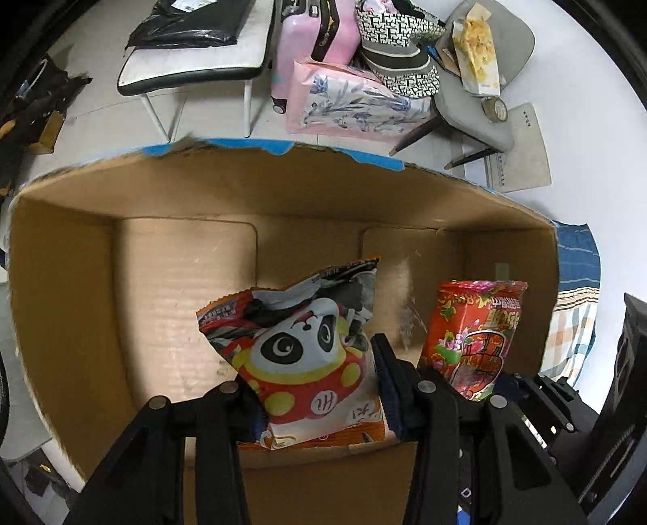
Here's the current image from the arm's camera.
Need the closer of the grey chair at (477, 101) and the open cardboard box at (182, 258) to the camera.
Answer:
open cardboard box
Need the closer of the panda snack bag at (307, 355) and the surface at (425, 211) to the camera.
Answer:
panda snack bag at (307, 355)
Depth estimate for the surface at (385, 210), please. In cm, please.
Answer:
14.7
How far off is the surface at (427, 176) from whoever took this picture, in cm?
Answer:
8.5
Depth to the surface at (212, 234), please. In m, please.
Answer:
0.156
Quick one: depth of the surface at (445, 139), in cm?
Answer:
101.5
